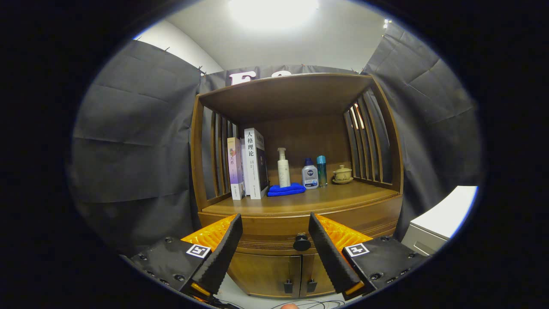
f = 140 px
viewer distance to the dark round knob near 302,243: 24.4 centimetres
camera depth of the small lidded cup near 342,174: 52.8 centimetres
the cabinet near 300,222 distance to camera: 28.0 centimetres
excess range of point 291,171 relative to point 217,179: 21.4 centimetres
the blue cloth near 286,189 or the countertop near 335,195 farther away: the blue cloth
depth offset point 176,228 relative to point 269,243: 28.6 centimetres
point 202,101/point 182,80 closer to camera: point 202,101
